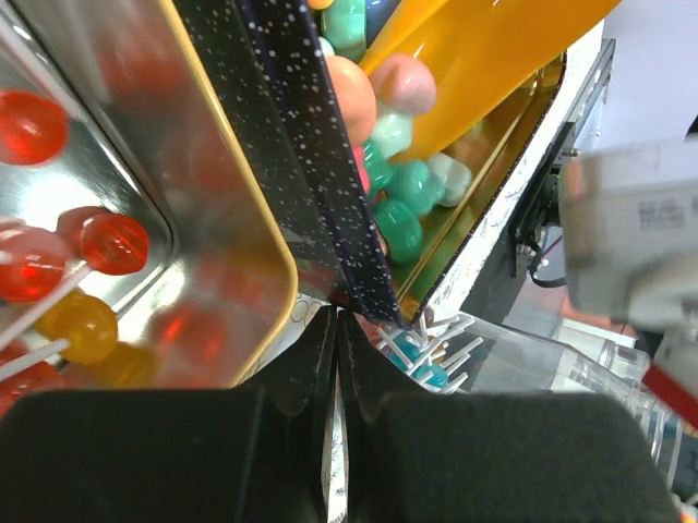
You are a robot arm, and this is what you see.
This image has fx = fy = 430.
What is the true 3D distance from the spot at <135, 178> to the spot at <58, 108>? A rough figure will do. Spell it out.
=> twenty-two millimetres
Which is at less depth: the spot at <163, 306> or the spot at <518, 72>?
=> the spot at <163, 306>
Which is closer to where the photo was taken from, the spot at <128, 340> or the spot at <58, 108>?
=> the spot at <58, 108>
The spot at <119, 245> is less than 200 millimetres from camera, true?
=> yes
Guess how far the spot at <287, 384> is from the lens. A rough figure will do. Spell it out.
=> eighty-one millimetres
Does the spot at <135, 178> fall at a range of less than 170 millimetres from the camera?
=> yes
